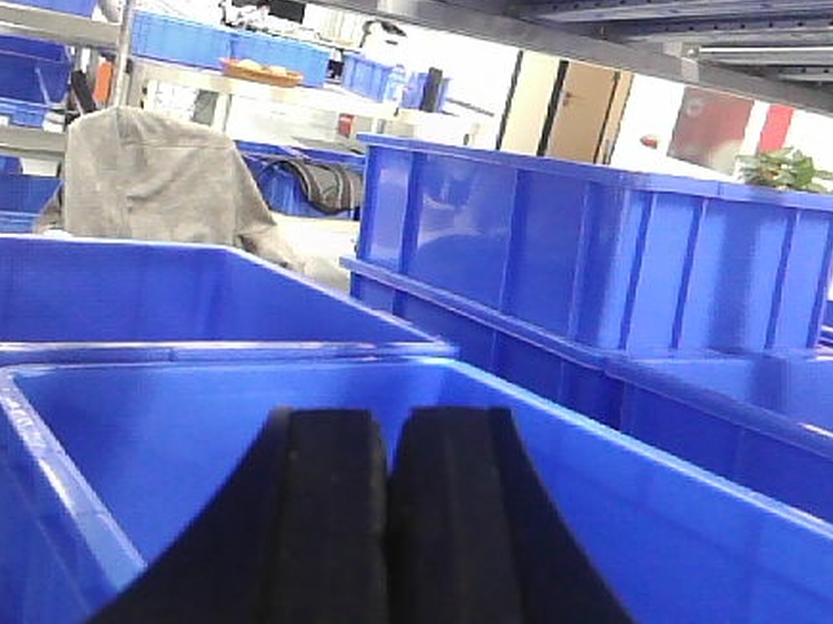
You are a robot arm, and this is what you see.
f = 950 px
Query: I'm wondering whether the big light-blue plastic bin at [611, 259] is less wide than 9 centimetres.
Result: no
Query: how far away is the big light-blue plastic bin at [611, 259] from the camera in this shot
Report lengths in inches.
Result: 33.3 inches
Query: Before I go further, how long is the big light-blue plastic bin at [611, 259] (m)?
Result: 0.501 metres
